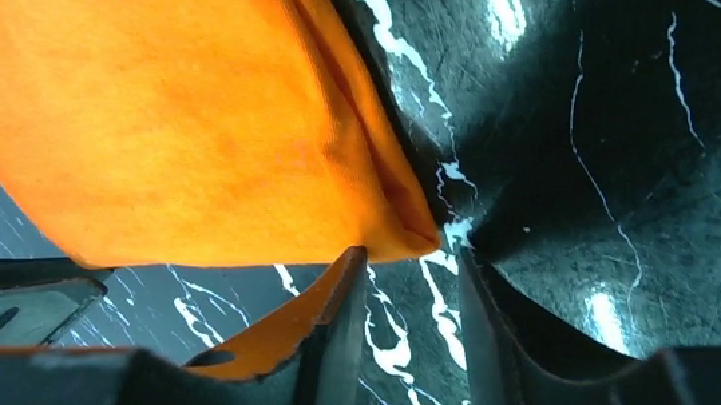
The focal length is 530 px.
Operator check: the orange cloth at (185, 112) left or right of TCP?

Left.

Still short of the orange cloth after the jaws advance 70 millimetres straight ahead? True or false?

False.

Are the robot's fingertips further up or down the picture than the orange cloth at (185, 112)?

Down.

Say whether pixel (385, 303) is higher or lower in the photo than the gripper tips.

Lower.

